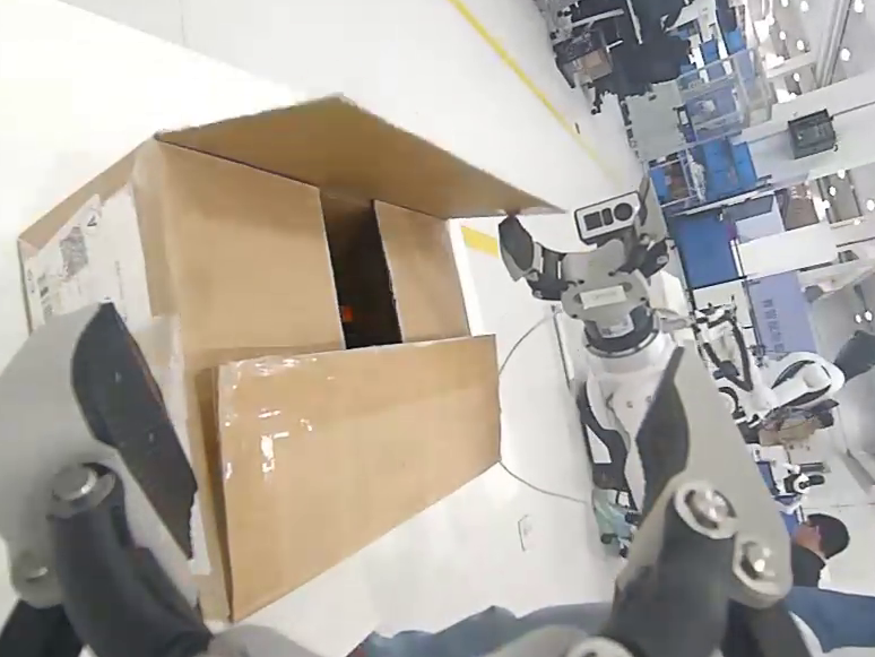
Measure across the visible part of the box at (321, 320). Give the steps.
True span ~ 27.6 cm
Edge pixels: (205, 127), (431, 503)
Span in the image = sqrt((431 - 205)**2 + (503 - 127)**2) = 439 px
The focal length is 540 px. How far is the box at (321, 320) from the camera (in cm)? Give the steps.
Depth = focal length * true span / span in the image = 540 * 27.6 / 439 = 33.9 cm
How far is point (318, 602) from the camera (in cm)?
49.7
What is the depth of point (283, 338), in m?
0.306
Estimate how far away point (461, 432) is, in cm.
43.0
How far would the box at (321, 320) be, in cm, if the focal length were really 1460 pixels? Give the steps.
Depth = focal length * true span / span in the image = 1460 * 27.6 / 439 = 91.8 cm
